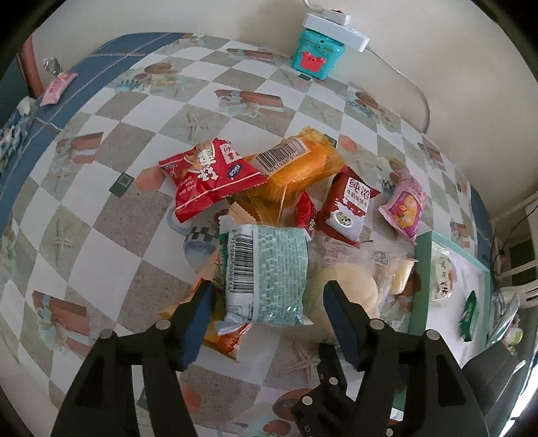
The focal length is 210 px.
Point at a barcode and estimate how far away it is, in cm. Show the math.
Pixel: (241, 254)
Edges: (240, 234), (240, 292)
Span in the image = 292 - 234 = 58 px
Actual span ≈ 3.4 cm
Distance from the camera = focal length * actual span / span in the image = 210 * 3.4 / 58 = 12.3 cm
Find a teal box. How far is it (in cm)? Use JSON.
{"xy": [311, 55], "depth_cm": 26.2}
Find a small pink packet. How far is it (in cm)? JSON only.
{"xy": [402, 211], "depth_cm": 19.9}
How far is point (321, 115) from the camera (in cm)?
26.2
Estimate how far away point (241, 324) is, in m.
0.115
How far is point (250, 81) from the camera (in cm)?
25.7
